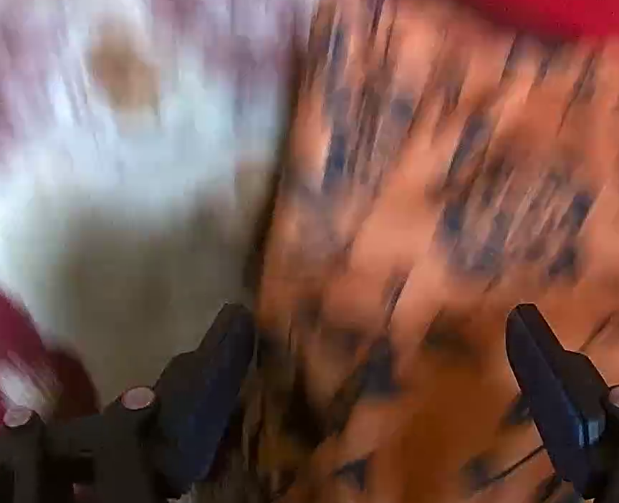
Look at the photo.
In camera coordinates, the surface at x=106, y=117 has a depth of 6.6 in.
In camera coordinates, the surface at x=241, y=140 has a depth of 7.8 in.
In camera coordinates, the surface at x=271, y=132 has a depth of 8.3 in.
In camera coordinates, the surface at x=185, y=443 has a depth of 2.9 in.
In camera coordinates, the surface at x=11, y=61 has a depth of 6.3 in.
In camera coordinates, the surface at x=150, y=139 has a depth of 6.9 in.
